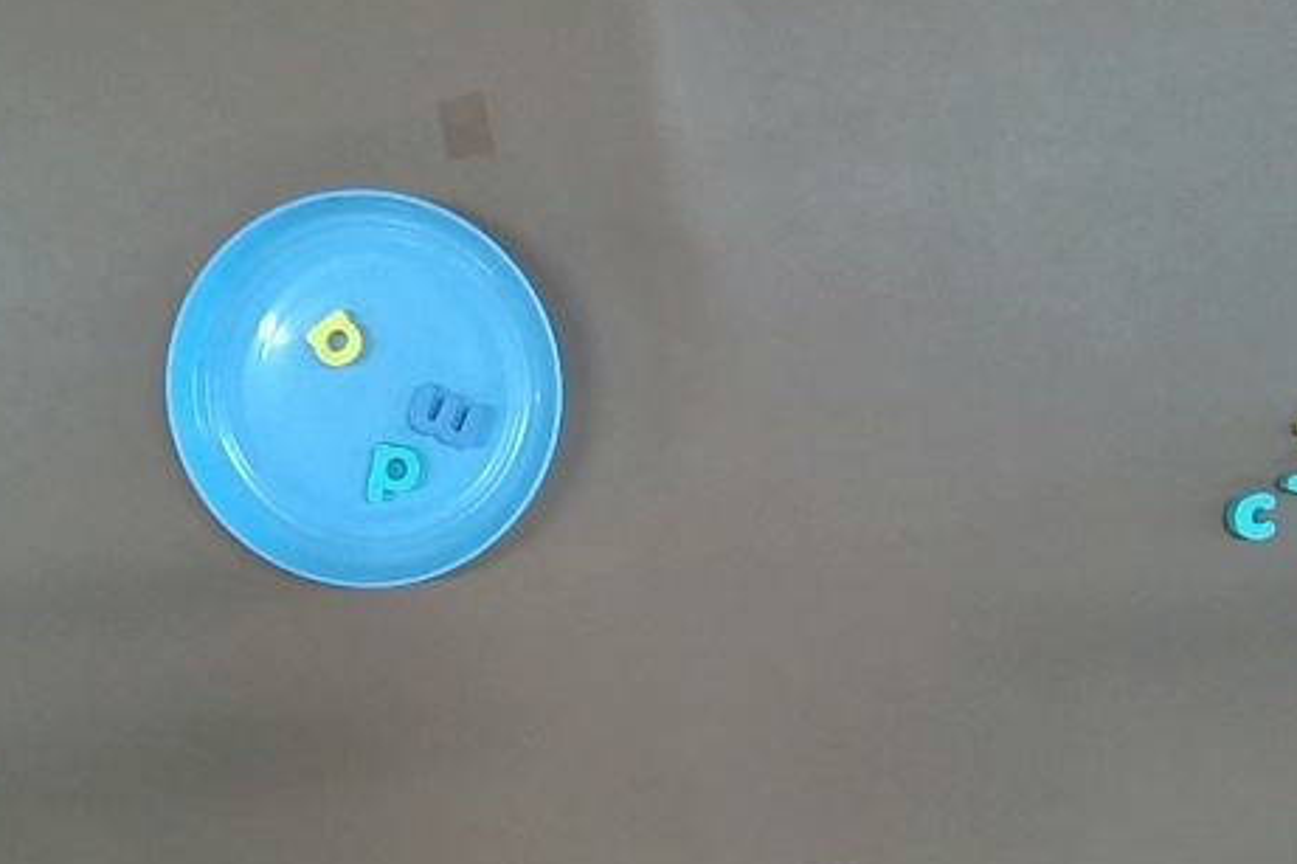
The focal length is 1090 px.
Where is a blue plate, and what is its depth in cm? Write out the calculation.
Position in the image: (361, 378)
Edge pixels: (167, 389), (561, 389)
Size in pixels = 561 - 167 = 394 px
Real size ~ 19.6 cm
Distance = focal length * real size / size in pixels = 1090 * 19.6 / 394 = 54.2 cm
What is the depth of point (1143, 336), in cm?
56.2
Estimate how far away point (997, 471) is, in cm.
57.2
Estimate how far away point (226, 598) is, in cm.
58.3
